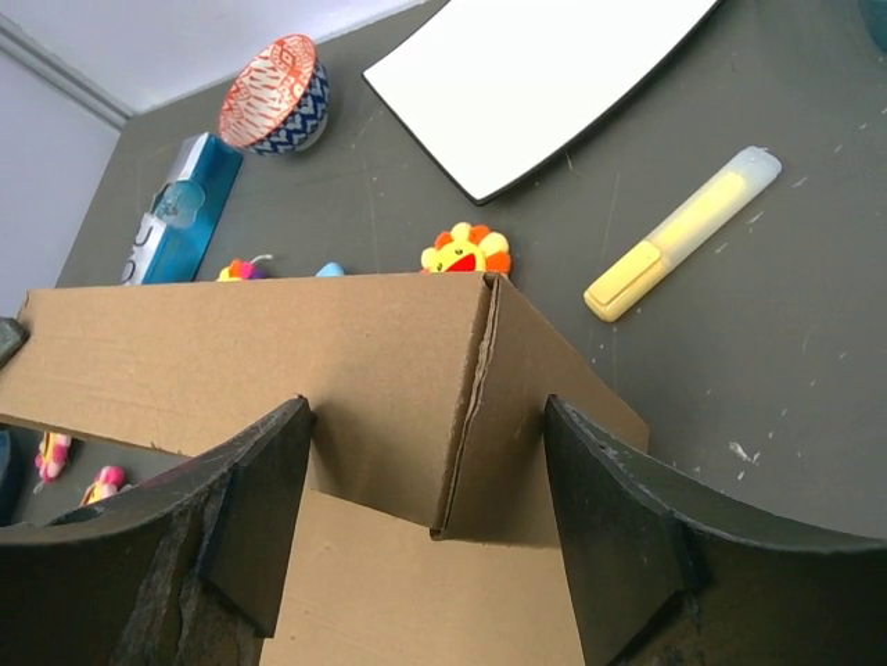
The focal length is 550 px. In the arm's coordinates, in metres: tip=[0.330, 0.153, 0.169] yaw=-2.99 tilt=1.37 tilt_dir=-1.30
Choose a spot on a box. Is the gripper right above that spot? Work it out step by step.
Box: at (426, 373)
Going straight down, the gripper lands at: (429, 411)
Gap right in the picture ≈ 0.011 m
Gap up in the picture ≈ 0.001 m
Picture right, in the arm's axes = (cos(yaw), sin(yaw)) = (cos(-2.99), sin(-2.99)) = (-0.989, -0.151)
Picture up, in the arm's axes = (-sin(yaw), cos(yaw)) = (0.151, -0.989)
Move = gap right * picture right + gap up * picture up = 0.011 * (-0.989, -0.151) + 0.001 * (0.151, -0.989) = (-0.011, -0.003) m
New position = tip + move = (0.330, 0.153) + (-0.011, -0.003) = (0.319, 0.150) m
Distance to move = sqrt((-0.011)^2 + (-0.003)^2) = 0.011 m
Lined up (within 0.02 m)? 0.011 < 0.02, so yes
